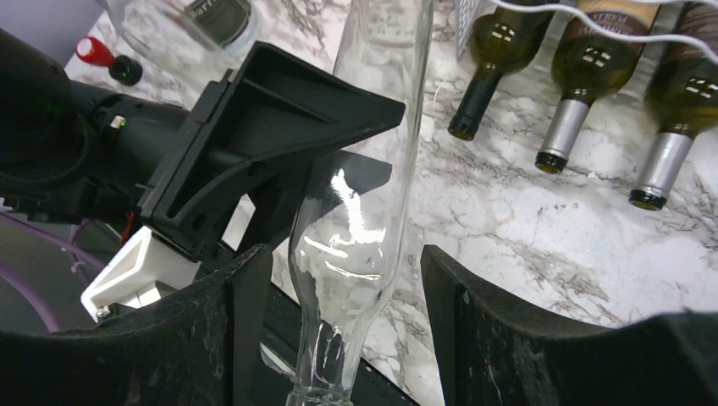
Query: To line up the gripper with the bottle at <594, 58>, which way, right or left, should the gripper be moved in the camera's view?
Result: Right.
Query: If the gripper must move away from the bottle at <594, 58>, should it shift left or right in this view?
Result: Left.
